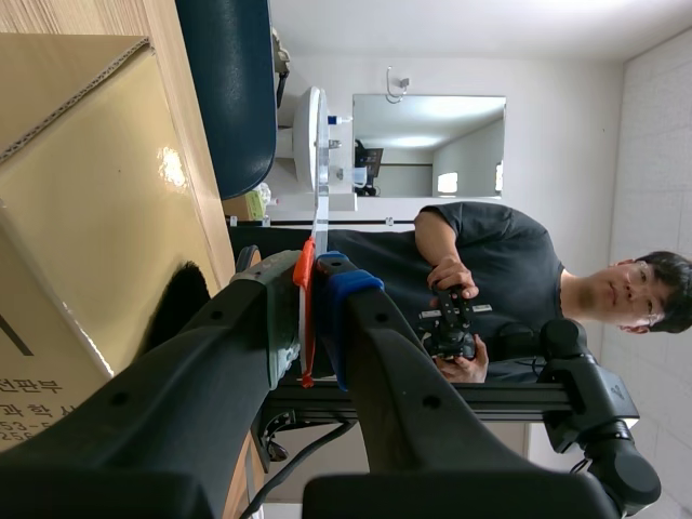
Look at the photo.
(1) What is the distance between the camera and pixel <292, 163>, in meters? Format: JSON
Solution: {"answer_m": 2.550}
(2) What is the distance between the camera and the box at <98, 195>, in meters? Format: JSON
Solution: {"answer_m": 0.124}
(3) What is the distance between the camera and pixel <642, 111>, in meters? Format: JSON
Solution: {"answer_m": 2.373}
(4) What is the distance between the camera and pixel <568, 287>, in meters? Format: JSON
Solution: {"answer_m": 1.082}
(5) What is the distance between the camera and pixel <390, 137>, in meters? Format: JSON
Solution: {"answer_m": 3.169}
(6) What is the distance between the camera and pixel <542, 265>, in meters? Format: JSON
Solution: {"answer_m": 1.066}
